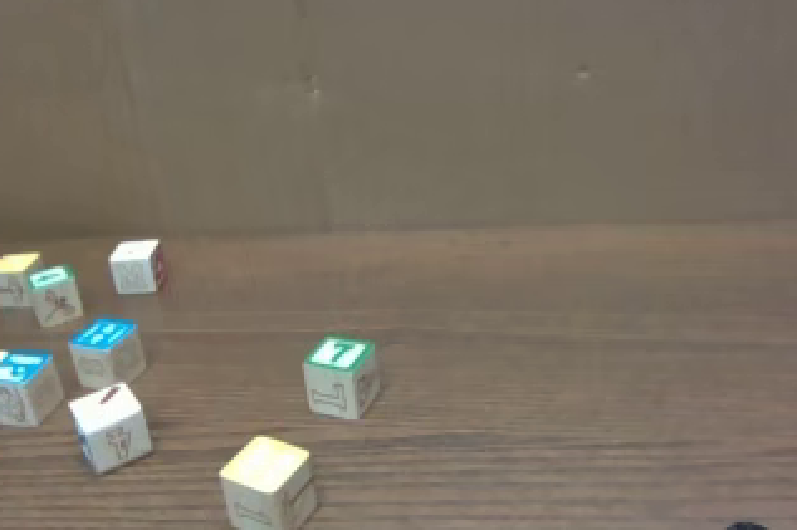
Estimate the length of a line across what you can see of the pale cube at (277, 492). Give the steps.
Real size ≈ 4.3 cm
Edges: (224, 466), (312, 510)
Size in pixels = √((312 - 224)² + (510 - 466)²) = 98 px
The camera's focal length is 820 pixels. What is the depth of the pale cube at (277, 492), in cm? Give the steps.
Distance = focal length · real size / size in pixels = 820 · 4.3 / 98 = 36.0 cm
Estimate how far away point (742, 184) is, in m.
0.563
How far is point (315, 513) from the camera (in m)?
0.366
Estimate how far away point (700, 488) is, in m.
0.351
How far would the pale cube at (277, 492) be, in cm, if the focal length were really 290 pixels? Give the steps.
Distance = focal length · real size / size in pixels = 290 · 4.3 / 98 = 12.7 cm
